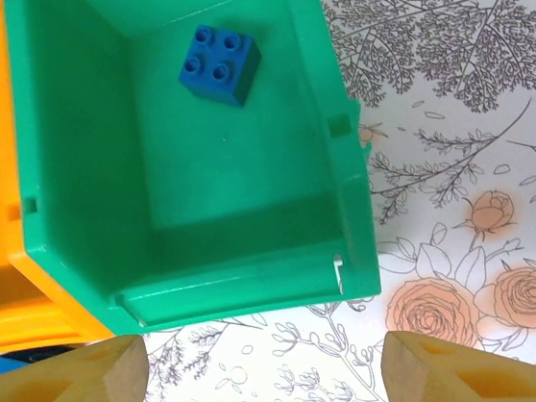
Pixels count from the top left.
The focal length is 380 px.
What is the Euclidean distance from the gripper fingertips to the green plastic bin at column 237, row 299 in centimetres?
6.4

